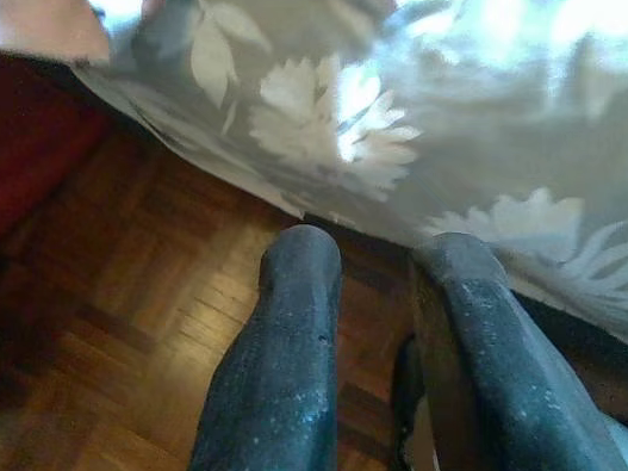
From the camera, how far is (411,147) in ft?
0.891

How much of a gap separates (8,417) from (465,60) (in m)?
0.826

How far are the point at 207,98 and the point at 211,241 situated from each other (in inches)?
15.72

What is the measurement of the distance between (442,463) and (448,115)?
0.213m

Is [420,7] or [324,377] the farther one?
[420,7]

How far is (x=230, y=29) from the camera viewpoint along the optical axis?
0.279m

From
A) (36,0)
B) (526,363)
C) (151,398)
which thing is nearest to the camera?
(526,363)

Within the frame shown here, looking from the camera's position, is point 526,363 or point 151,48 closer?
point 526,363

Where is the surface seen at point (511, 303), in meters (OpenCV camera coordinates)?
(0.029, 0.010, 0.070)

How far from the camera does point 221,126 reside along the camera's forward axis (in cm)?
36.0

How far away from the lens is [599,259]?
263 millimetres

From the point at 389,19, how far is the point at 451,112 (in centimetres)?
6.0

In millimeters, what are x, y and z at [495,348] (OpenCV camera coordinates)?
(23, 15, 61)

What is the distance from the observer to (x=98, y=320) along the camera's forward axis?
0.732 metres

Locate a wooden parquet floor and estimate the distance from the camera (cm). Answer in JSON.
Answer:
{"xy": [99, 348], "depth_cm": 72.5}

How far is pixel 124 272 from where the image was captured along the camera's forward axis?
72.6 centimetres

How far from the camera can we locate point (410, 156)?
0.275 m

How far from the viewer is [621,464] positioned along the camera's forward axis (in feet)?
0.173
